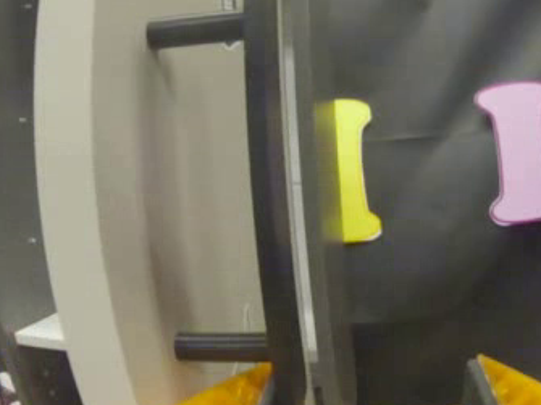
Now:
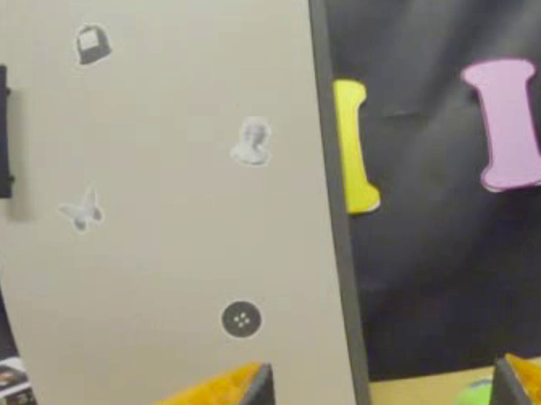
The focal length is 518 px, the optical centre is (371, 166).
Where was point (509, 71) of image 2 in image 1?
[526, 96]
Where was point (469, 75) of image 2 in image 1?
[482, 98]
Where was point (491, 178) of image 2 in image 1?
[501, 211]
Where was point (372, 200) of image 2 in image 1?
[372, 230]
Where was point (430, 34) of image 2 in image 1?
[443, 51]
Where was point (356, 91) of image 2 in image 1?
[359, 111]
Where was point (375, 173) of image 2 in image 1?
[377, 200]
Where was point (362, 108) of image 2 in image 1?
[366, 131]
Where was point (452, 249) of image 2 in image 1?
[455, 281]
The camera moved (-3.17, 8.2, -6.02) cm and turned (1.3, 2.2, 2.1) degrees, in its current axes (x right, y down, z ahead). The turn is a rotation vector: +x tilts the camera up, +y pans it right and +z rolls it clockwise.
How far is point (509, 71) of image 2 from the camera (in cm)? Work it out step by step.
In image 1: (526, 96)
Lens distortion: too large to triangulate
Depth by eye: about 106.2 cm
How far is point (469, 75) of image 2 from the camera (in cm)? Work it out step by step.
In image 1: (482, 98)
Lens distortion: too large to triangulate
Depth by eye: about 107.1 cm
